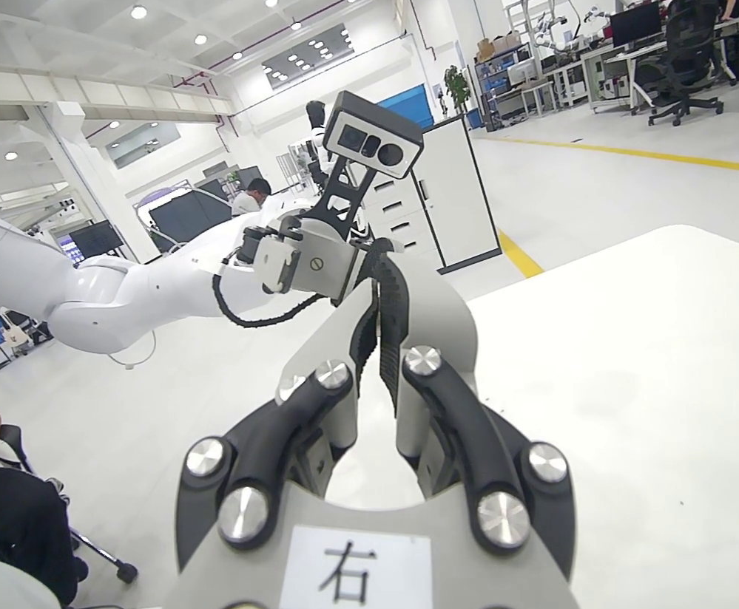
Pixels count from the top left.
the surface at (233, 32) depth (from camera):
5.57 m
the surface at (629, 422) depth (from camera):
0.29 m
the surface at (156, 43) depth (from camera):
4.89 m
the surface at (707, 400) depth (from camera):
0.28 m
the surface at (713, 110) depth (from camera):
3.08 m
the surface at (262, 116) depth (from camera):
6.23 m
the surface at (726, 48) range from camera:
3.24 m
